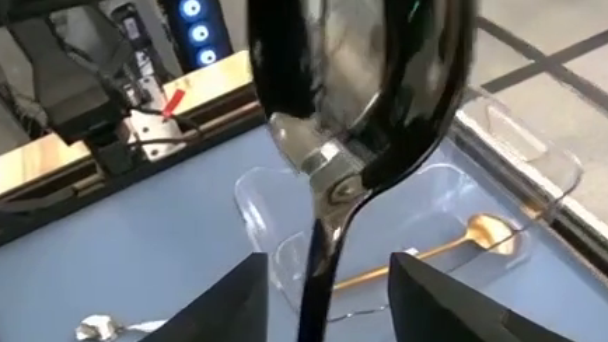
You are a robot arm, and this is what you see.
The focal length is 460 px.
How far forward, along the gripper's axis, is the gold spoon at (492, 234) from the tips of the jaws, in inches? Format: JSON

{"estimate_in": 11.8}

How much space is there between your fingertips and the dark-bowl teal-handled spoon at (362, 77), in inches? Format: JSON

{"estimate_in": 1.9}

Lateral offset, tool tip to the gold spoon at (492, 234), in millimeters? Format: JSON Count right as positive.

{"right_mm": 177}

